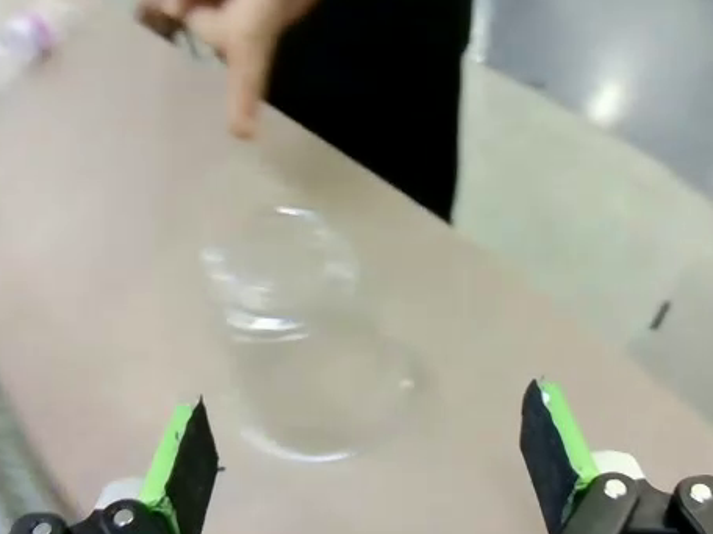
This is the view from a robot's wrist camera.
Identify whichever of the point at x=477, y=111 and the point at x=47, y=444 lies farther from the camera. the point at x=477, y=111
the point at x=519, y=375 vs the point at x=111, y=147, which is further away the point at x=111, y=147
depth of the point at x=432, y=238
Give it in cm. 33.7 centimetres
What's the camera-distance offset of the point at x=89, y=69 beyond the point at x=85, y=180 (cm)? 9.9 centimetres
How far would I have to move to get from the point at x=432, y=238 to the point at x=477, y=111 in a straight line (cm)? 149.9 centimetres
